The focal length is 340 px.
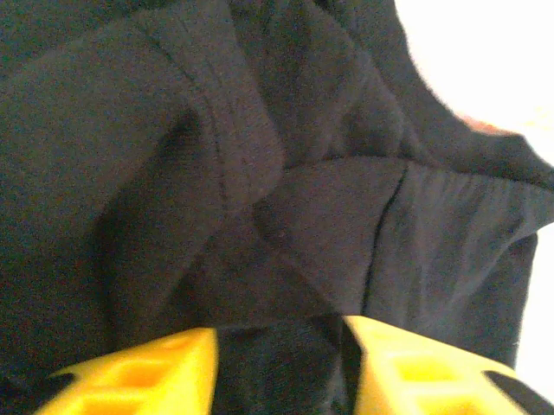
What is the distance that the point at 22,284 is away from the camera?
7.4 cm

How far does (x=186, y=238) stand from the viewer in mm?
87

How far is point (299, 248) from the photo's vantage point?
116 mm

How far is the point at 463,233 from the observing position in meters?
0.171

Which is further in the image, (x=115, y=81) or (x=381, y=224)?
(x=381, y=224)

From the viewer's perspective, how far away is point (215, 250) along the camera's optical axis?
0.100 meters

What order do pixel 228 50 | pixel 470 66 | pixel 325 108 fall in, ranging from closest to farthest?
pixel 228 50 → pixel 325 108 → pixel 470 66

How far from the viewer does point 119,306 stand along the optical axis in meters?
0.083

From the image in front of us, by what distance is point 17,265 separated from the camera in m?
0.073

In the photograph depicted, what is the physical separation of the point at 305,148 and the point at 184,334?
70 mm

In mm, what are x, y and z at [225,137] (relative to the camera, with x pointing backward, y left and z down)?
(-92, 13, -19)

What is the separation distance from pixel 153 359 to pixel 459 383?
6.2 cm

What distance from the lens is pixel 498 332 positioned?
201mm

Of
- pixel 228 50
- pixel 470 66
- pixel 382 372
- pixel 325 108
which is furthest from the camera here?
pixel 470 66

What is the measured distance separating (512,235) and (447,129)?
81mm

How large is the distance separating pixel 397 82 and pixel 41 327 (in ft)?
0.475

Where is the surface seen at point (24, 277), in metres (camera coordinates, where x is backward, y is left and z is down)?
(-0.074, 0.055, 0.015)

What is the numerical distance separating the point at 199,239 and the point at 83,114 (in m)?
0.039

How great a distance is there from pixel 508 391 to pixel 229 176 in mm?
75

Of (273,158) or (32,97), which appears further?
(273,158)

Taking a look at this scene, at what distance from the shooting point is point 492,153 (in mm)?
176

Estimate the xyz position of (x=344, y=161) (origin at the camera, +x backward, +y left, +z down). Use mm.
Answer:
(-127, -27, -18)

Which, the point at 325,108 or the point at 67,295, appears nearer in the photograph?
the point at 67,295
